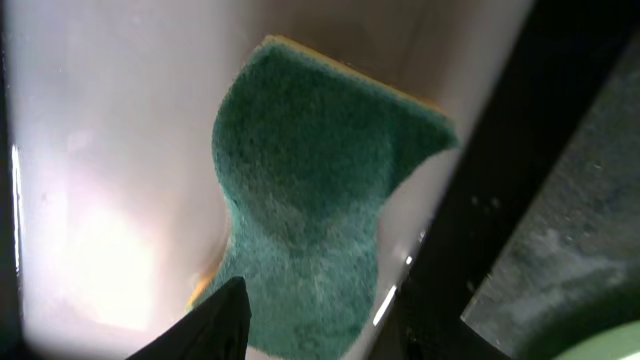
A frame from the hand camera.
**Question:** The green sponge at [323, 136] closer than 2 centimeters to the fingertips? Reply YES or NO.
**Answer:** NO.

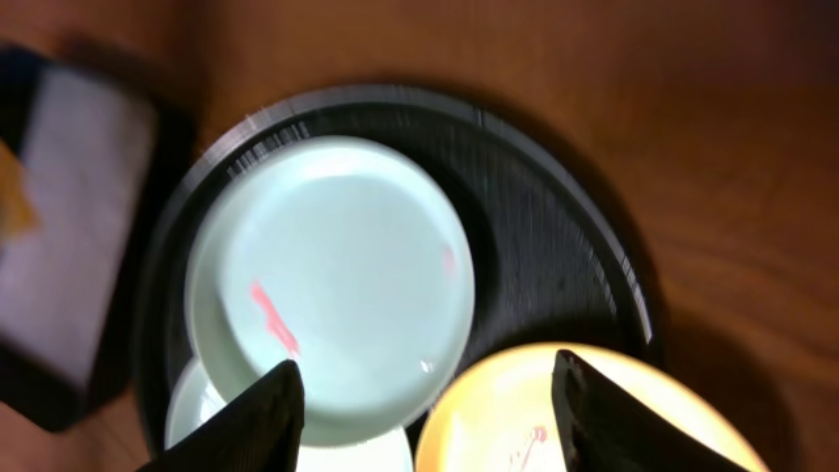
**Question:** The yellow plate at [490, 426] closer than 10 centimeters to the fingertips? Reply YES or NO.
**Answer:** NO.

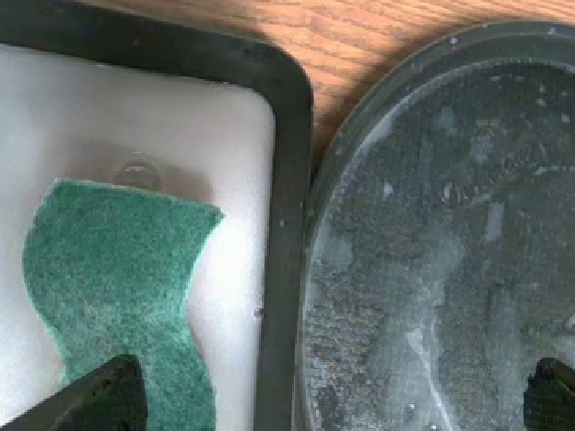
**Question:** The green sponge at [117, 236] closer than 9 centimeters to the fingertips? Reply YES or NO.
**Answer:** NO.

